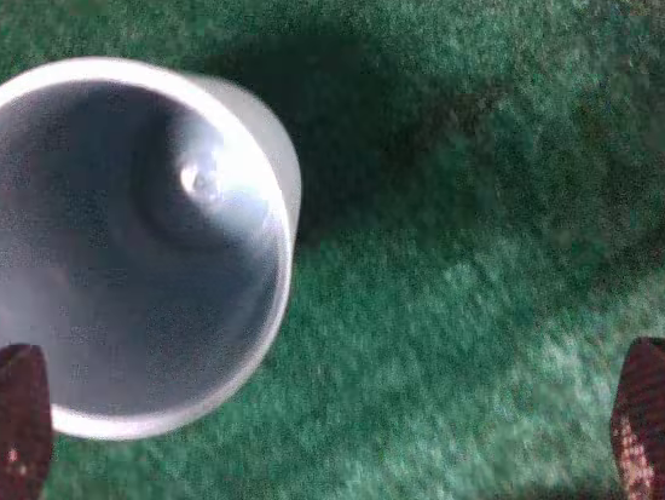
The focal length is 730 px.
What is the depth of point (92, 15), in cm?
24.7
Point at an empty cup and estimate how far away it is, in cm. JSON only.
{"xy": [108, 247], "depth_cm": 22.2}
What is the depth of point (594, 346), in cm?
25.5
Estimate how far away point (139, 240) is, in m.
0.239
